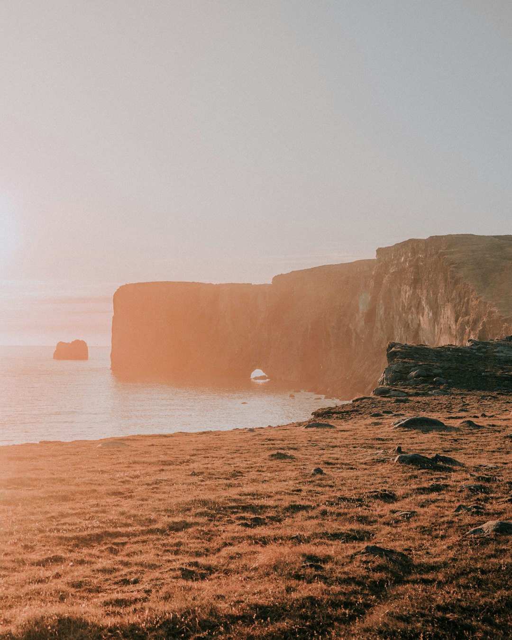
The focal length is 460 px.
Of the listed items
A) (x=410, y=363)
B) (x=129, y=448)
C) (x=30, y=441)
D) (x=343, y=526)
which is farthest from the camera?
(x=30, y=441)

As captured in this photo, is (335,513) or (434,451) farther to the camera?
(434,451)

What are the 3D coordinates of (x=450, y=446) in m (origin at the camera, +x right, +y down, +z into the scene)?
(10.35, 6.74, 24.44)

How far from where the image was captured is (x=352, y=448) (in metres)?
25.7

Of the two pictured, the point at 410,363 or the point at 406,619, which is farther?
the point at 410,363

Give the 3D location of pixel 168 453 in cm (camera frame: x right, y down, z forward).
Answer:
(-526, 805, 2753)

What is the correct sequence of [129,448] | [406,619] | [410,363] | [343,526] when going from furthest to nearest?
[410,363] > [129,448] > [343,526] > [406,619]

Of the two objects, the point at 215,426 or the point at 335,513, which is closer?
the point at 335,513

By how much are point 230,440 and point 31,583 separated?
21.4 m

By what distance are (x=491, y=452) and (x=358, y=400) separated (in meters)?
20.9

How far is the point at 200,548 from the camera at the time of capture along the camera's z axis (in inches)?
508

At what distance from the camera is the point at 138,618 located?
362 inches

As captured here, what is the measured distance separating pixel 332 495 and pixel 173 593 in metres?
8.51

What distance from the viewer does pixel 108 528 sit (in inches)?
568

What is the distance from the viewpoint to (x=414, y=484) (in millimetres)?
18203

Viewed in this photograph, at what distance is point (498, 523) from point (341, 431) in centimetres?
1905

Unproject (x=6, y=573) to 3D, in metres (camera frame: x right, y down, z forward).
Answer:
(-6.10, 6.20, 11.20)

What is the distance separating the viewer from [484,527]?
13.1 metres

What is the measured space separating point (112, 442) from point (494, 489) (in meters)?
24.5

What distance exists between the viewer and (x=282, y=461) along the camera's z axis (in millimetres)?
23516

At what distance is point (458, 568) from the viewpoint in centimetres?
1113

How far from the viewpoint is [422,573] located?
11.0 m

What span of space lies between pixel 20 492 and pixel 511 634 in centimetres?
1730
